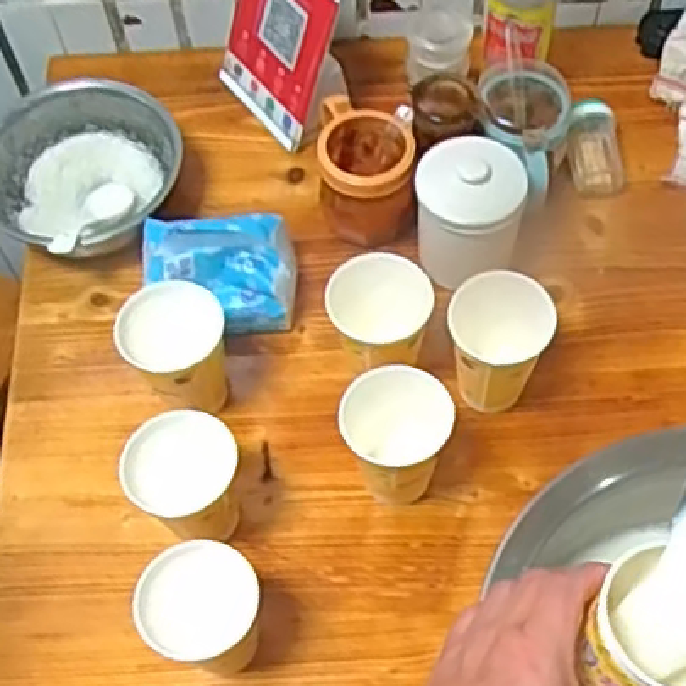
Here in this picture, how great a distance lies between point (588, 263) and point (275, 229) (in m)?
0.28

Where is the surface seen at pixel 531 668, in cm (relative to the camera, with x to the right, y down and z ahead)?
(8.5, 14.7, 42.5)

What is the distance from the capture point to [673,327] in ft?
2.68

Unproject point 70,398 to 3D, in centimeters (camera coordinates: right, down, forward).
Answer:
(-22.8, 4.8, 82.1)

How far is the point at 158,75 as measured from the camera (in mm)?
1008

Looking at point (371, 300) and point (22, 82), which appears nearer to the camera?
point (371, 300)

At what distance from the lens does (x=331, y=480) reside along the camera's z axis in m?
0.76

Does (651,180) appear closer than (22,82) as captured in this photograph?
Yes

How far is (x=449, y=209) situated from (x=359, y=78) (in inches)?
10.86

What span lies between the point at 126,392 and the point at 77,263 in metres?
0.13

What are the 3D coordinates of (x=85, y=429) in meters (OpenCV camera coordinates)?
(-0.213, 0.073, 0.810)

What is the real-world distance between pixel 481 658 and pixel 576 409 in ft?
1.24

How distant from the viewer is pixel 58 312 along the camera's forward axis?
0.87 m

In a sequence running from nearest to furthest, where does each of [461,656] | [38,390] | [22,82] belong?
[461,656], [38,390], [22,82]

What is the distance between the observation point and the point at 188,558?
0.62m

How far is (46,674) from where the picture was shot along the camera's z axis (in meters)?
0.70

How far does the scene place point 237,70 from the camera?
38.01 inches

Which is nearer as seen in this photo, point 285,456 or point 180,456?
point 180,456

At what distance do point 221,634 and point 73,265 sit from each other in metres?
0.39

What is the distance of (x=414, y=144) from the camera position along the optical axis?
2.720 feet

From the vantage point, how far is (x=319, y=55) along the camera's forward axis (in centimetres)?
88.4

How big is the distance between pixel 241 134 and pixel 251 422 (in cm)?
31.1

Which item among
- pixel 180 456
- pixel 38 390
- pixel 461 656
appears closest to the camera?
pixel 461 656
